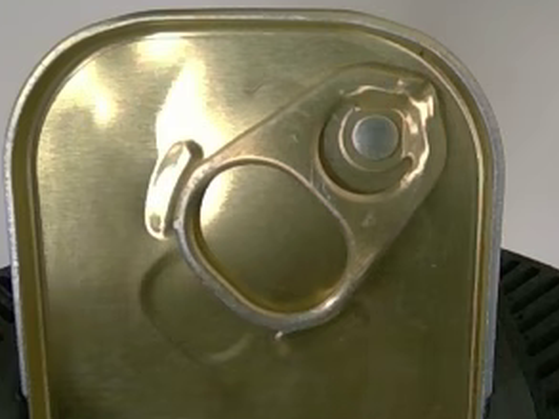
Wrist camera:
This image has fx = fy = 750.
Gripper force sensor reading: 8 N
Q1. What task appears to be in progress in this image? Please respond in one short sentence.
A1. The gripper appears to be holding or approaching a sealed can with a pull tab.

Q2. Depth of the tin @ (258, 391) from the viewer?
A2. about 8.6 cm

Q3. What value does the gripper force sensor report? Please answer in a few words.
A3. 8 N

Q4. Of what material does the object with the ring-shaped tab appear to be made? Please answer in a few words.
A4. Shiny, gold-toned metal.

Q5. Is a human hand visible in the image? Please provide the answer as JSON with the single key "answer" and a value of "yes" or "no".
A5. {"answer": "no"}

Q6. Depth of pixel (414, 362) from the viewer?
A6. about 8.4 cm

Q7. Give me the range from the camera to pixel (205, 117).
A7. about 8.3 cm

